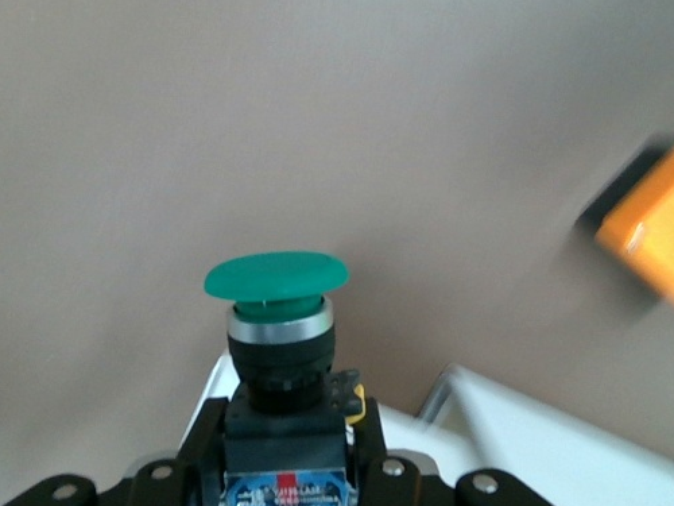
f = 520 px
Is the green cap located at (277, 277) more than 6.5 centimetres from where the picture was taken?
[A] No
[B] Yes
[B] Yes
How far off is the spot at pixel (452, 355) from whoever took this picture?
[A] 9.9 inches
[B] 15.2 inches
[B] 15.2 inches
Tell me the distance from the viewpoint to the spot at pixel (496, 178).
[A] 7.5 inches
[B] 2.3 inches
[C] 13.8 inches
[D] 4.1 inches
[C] 13.8 inches
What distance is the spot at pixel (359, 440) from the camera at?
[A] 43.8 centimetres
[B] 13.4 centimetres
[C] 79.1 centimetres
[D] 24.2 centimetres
[B] 13.4 centimetres
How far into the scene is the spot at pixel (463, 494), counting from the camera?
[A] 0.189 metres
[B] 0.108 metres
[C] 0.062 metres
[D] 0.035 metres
[B] 0.108 metres
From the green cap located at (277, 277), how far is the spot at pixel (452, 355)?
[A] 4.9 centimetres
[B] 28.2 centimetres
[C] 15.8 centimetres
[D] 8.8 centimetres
[B] 28.2 centimetres
